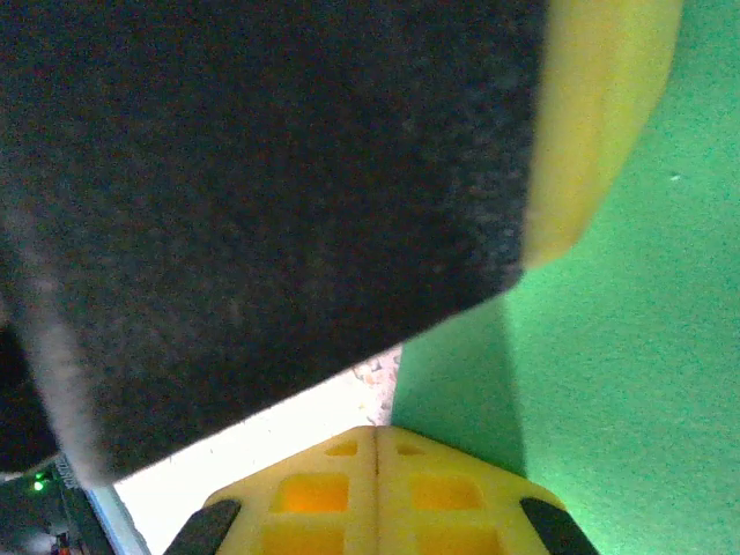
The camera is separated from point column 526, row 427 by 7.3 centimetres.
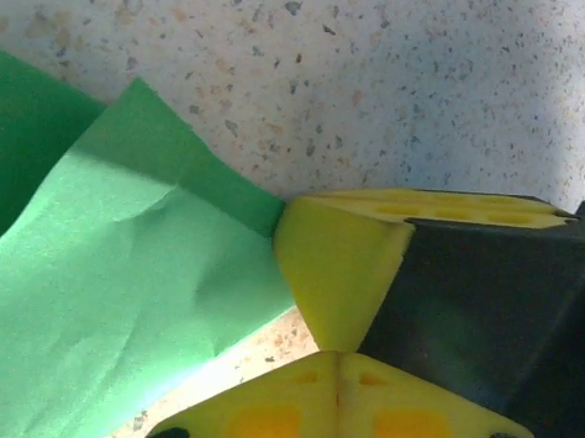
The camera is separated from point column 543, row 431 by 9.0 centimetres.
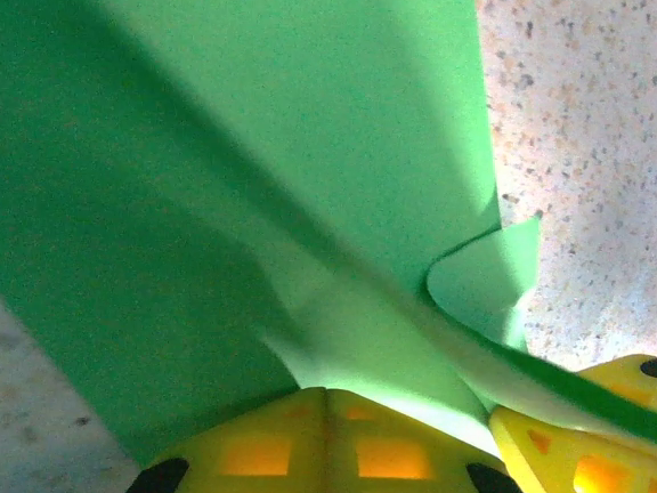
The camera is separated from point column 164, row 423 by 7.6 centimetres.
